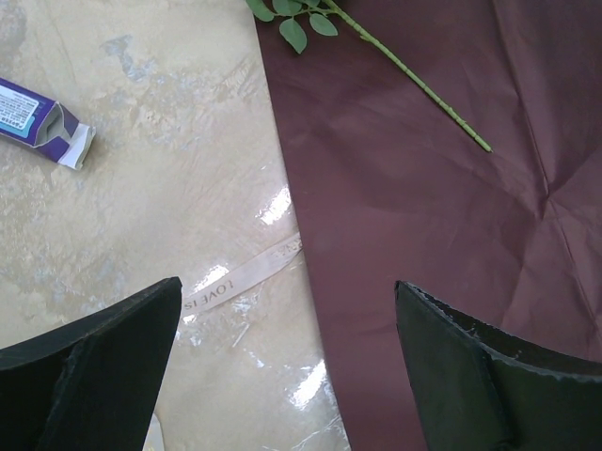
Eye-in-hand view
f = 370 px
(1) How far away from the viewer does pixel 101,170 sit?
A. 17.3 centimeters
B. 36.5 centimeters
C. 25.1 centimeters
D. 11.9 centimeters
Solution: B
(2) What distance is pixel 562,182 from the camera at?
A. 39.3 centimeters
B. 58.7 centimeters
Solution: A
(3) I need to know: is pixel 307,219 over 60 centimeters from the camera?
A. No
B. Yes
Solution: A
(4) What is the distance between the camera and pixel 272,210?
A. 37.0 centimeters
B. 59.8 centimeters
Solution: A
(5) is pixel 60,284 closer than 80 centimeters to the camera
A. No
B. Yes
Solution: B
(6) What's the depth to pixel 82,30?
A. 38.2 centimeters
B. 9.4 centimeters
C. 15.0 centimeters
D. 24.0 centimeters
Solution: A
